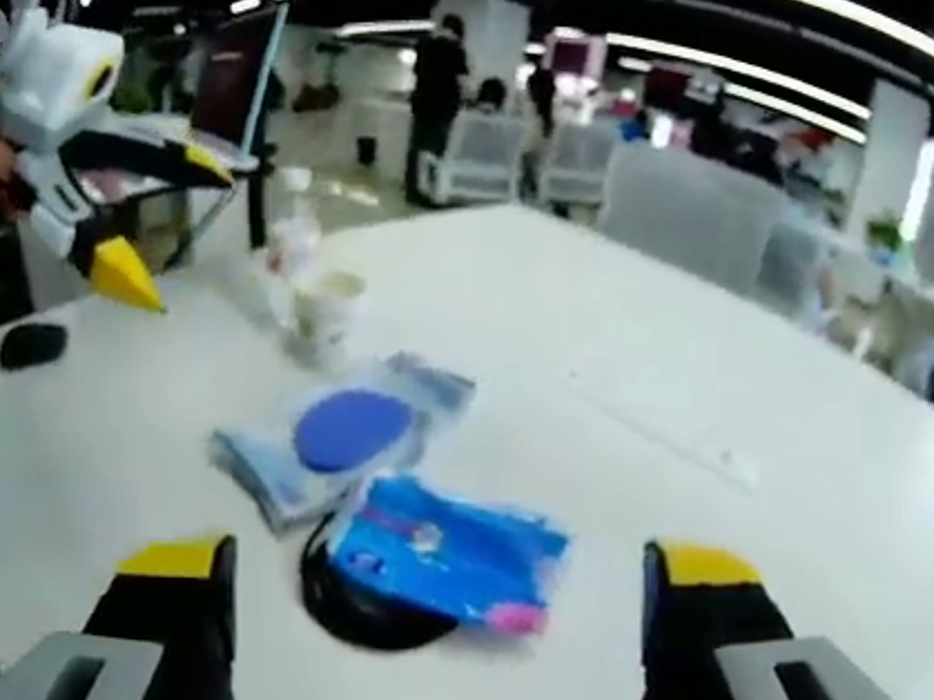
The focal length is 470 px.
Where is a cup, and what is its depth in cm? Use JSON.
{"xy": [328, 299], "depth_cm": 43.2}
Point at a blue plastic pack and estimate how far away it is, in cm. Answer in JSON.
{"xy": [462, 560], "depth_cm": 26.2}
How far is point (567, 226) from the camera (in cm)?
105.3
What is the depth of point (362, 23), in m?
4.513
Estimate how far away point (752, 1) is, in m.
3.030
